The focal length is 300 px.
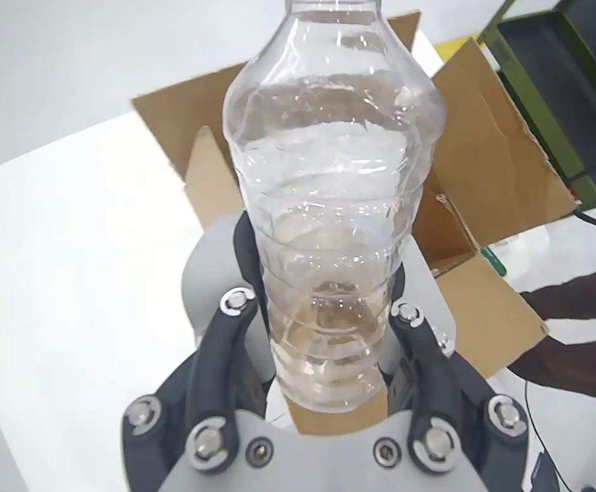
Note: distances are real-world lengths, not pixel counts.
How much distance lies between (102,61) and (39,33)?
31.8cm

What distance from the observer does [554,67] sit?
2.835 ft

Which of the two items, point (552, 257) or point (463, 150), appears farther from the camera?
point (552, 257)

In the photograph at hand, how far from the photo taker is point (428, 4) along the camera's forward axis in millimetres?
1382

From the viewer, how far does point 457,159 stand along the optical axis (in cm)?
36.0

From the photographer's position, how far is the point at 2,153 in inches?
43.91

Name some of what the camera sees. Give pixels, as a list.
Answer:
- bottle (328,209)

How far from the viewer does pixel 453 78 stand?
332mm

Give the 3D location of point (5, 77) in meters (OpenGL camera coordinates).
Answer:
(-1.158, 0.663, -1.172)

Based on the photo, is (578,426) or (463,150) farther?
(578,426)

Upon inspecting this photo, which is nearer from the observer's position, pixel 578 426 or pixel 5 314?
pixel 5 314

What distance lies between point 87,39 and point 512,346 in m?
1.740

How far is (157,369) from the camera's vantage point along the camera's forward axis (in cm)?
47.6

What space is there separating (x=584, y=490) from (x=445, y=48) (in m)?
2.043

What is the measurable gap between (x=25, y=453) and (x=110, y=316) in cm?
22.9

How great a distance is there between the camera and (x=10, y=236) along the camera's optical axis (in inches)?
19.22

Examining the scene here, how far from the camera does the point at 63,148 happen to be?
1.712 ft

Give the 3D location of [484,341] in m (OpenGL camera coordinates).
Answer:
(0.205, -0.106, -0.310)
